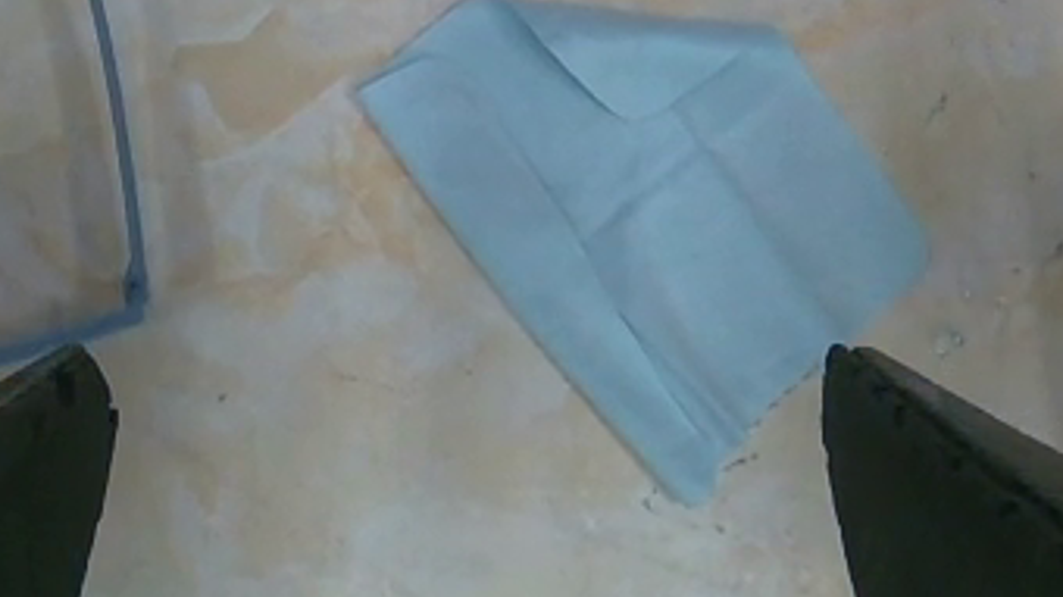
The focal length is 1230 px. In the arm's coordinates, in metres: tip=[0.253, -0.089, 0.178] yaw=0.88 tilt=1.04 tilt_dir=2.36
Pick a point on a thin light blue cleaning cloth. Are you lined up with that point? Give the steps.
Thin light blue cleaning cloth: pixel (654, 182)
Spot straight below the gripper: (375, 406)
Error right in the picture ≈ 0.074 m
Error up in the picture ≈ 0.059 m
Picture right, in the arm's axes = (cos(yaw), sin(yaw)) = (cos(0.88), sin(0.88)) = (0.637, 0.771)
Picture up, in the arm's axes = (-sin(yaw), cos(yaw)) = (-0.771, 0.637)
Move = error right · picture right + error up · picture up = 0.074 · (0.637, 0.771) + 0.059 · (-0.771, 0.637) = (0.002, 0.095) m
Goal = tip + move = (0.253, -0.089) + (0.002, 0.095) = (0.255, 0.006) m
Length of the move = √(0.002² + 0.095²) = 0.095 m
Lined up (within 0.02 m)? 0.095 ≥ 0.02, so no
